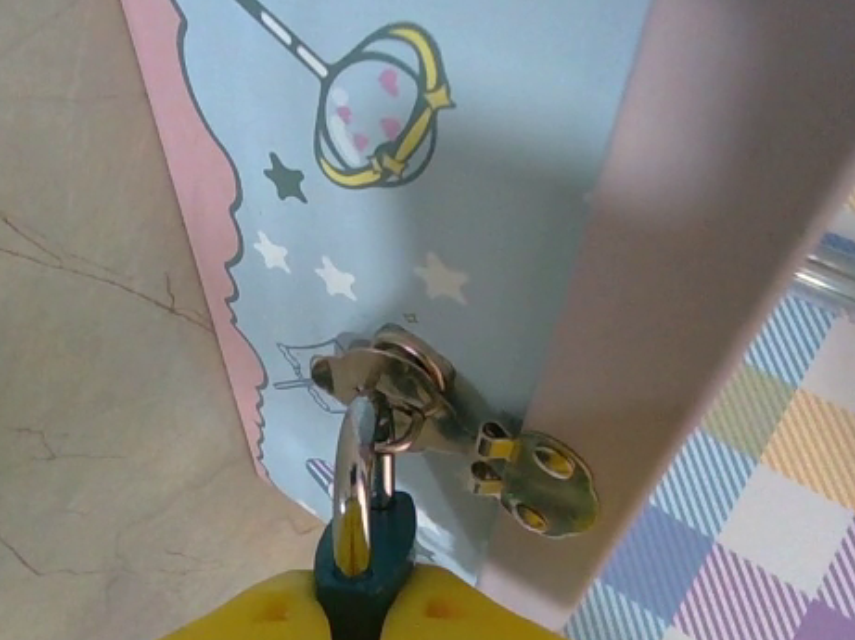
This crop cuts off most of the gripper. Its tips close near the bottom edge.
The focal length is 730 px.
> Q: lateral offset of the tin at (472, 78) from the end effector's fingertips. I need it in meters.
right: 0.009
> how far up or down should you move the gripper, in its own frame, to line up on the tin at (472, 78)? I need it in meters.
up: 0.065
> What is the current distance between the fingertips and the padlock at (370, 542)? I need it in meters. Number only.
0.014
